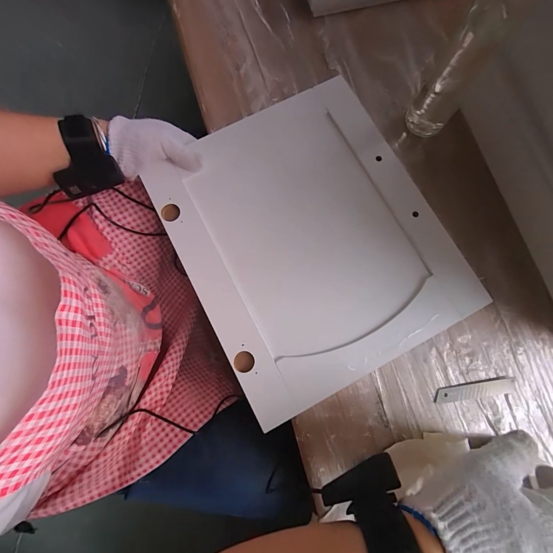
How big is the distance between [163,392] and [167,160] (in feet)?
1.120

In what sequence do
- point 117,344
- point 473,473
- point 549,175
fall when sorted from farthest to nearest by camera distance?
point 549,175, point 117,344, point 473,473

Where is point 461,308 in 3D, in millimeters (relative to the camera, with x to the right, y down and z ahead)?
(240, 41, 363)

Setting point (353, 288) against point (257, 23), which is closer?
point (353, 288)

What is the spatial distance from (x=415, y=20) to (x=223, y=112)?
1.220 feet

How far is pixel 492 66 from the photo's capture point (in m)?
0.341

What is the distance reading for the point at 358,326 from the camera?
368 mm

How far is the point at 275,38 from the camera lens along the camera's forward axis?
18.01 inches

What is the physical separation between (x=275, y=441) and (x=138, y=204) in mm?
418

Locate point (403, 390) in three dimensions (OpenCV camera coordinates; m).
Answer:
(0.161, 0.145, 0.355)

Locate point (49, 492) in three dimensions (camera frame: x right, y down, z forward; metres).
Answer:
(-0.271, 0.259, 0.334)

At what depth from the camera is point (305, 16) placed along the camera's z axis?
0.455 metres

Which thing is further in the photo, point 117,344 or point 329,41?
point 329,41

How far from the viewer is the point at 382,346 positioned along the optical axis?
358 mm

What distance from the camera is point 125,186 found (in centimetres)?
43.5

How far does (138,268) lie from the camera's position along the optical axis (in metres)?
0.471

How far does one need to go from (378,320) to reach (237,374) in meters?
0.195

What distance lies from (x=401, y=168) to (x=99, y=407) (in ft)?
1.639

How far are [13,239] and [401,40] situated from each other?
579 mm

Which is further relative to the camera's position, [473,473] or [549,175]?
[549,175]

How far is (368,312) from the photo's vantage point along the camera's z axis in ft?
1.223

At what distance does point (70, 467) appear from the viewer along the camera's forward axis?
33.7 cm

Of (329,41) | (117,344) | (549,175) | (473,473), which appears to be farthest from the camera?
(329,41)
